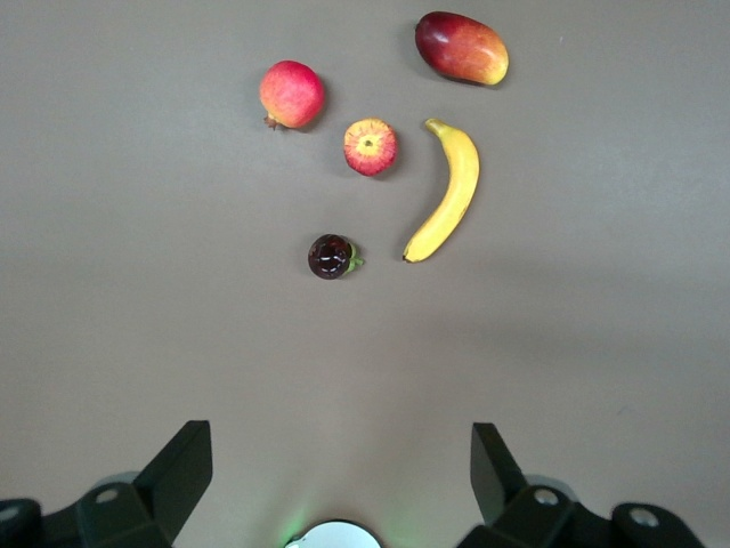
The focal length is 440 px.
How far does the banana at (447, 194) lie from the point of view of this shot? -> The banana at (447, 194) has a depth from the camera of 0.581 metres.
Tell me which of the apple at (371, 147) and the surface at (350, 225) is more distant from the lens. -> Between the apple at (371, 147) and the surface at (350, 225), the one lying at greater depth is the surface at (350, 225).
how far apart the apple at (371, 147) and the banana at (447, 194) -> The 3D distance between the apple at (371, 147) and the banana at (447, 194) comes to 0.118 metres.
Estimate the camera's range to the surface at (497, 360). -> The photo places the surface at (497, 360) at a depth of 0.654 metres.
